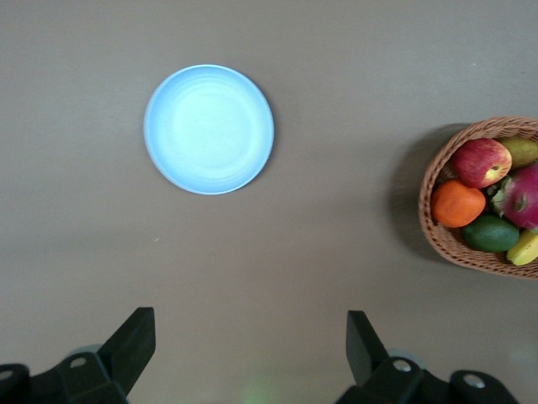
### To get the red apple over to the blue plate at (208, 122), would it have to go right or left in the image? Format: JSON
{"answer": "left"}

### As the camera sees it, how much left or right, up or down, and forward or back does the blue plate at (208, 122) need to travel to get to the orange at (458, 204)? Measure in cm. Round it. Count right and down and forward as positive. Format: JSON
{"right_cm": 39, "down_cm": 13, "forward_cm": -3}

